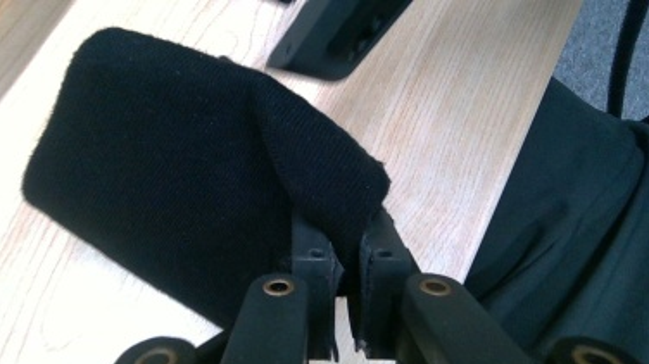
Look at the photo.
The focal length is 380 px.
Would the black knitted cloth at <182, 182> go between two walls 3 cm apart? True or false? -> false
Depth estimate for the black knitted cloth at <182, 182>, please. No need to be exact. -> 10 cm
